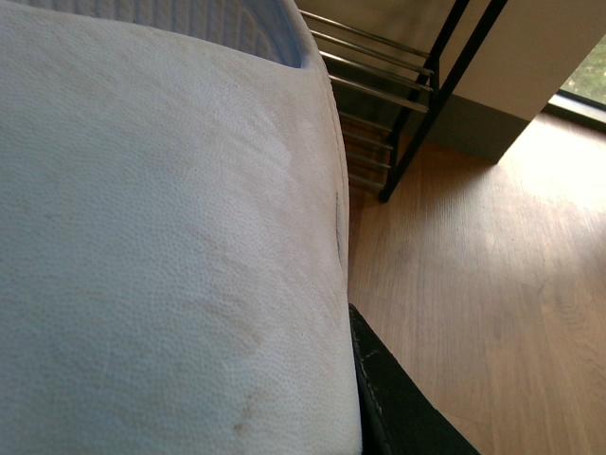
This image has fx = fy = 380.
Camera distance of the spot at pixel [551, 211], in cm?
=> I'd say 84.5 cm.
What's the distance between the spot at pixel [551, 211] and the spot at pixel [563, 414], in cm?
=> Just about 46.4 cm.
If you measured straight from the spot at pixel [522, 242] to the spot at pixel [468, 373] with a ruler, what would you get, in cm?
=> 34.1 cm
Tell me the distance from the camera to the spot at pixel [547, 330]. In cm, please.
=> I'd say 63.8 cm.
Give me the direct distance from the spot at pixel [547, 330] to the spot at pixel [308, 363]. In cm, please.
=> Somewhere around 72.1 cm.
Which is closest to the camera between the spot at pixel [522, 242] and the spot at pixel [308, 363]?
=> The spot at pixel [308, 363] is the nearer one.
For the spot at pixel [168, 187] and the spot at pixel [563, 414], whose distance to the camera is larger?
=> That would be the spot at pixel [563, 414].
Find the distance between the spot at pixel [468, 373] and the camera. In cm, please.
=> It's roughly 55.6 cm from the lens.
